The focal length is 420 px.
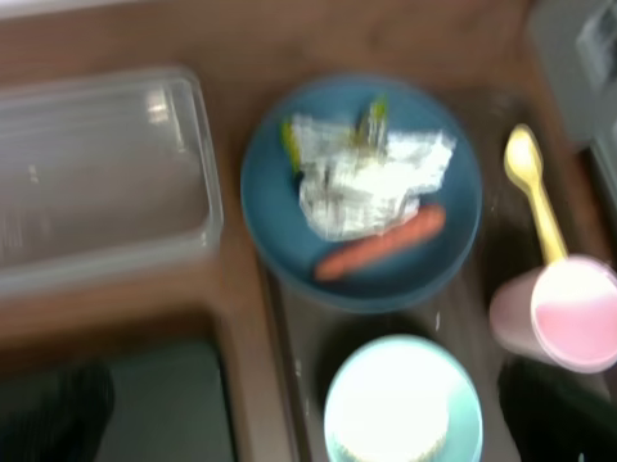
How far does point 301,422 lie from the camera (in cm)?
34.3

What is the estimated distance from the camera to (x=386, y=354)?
0.331m

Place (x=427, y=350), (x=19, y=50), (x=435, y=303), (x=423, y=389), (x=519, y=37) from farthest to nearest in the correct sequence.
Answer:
1. (x=519, y=37)
2. (x=19, y=50)
3. (x=435, y=303)
4. (x=423, y=389)
5. (x=427, y=350)

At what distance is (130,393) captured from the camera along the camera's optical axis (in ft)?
1.106

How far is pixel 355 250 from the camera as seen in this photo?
359 mm

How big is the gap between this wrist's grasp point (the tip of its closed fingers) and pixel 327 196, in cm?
26.1

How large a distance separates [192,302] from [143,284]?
4.5 cm

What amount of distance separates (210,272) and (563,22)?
42.2 centimetres

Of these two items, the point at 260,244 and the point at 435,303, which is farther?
the point at 435,303

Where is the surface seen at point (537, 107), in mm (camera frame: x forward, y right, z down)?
(434, 239, -129)

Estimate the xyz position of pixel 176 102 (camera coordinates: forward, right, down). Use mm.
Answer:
(405, -129, -126)

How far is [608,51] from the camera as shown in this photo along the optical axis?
1.219 feet

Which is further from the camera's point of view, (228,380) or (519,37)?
(519,37)

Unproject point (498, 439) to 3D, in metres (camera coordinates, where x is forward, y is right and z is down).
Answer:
(0.352, 0.161, 0.177)

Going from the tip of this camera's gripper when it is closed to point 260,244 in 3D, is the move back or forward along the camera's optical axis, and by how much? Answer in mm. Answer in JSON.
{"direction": "forward", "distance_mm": 234}

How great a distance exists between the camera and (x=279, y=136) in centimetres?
37.0

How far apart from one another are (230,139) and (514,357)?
12.91 inches

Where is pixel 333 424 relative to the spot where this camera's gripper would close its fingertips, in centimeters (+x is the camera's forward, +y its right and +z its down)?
(23.5, 2.1, 11.9)

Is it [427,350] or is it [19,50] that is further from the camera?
[19,50]

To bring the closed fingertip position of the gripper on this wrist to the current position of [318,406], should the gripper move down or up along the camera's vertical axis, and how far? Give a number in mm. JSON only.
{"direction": "down", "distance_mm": 113}

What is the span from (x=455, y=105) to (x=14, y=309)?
45.0 cm

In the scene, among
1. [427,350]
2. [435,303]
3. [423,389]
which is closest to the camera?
[427,350]

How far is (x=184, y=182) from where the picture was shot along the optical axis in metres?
0.385

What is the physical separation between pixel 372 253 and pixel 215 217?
143 mm

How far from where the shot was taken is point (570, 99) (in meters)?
0.419

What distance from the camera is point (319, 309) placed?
0.366 m

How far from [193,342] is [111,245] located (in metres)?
0.112
